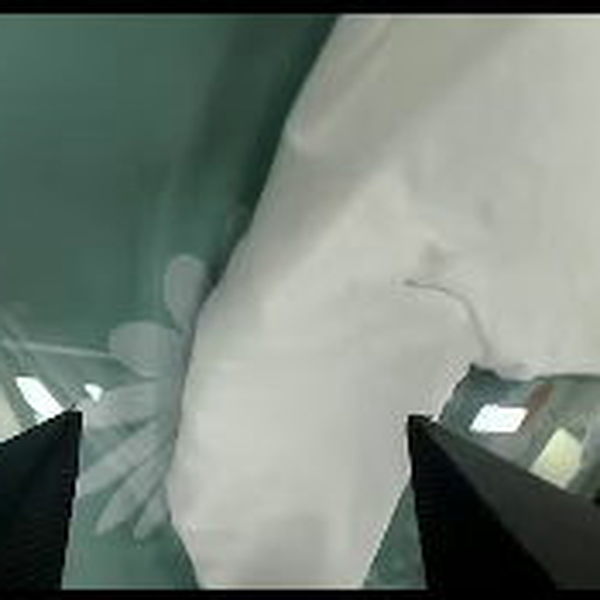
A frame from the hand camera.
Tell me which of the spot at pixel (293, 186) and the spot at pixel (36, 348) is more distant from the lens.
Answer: The spot at pixel (293, 186).
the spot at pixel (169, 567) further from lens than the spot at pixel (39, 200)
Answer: Yes.
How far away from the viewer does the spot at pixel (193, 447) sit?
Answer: 25.4cm.
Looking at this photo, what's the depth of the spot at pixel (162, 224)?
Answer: 19.4cm.
